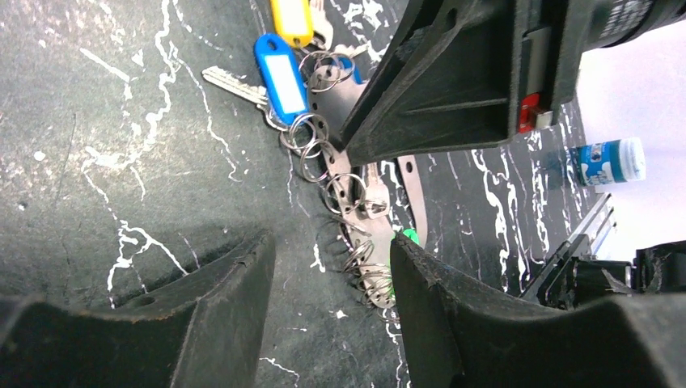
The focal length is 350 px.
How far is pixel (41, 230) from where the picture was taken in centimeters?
11.4
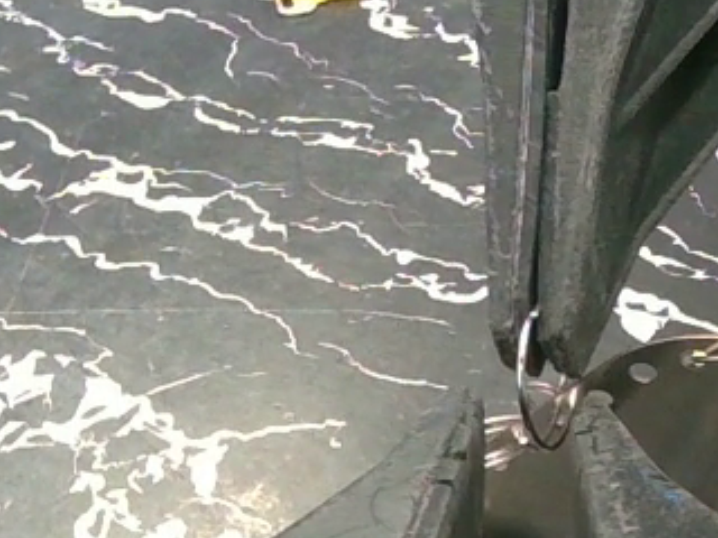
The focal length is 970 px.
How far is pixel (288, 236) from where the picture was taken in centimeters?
40.7
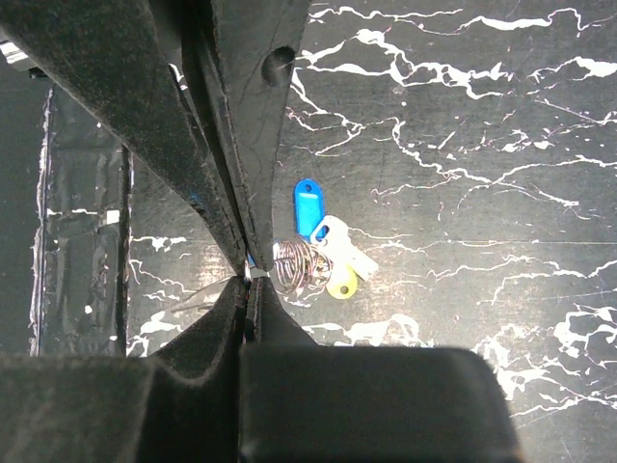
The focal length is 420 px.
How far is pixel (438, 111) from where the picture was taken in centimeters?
31.6
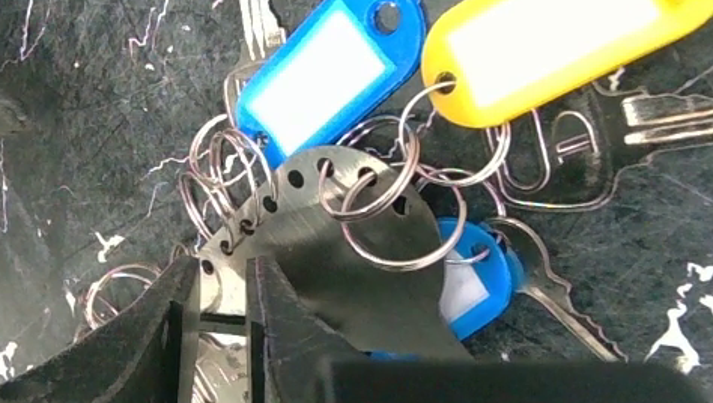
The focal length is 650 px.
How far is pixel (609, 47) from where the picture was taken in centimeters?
10.3
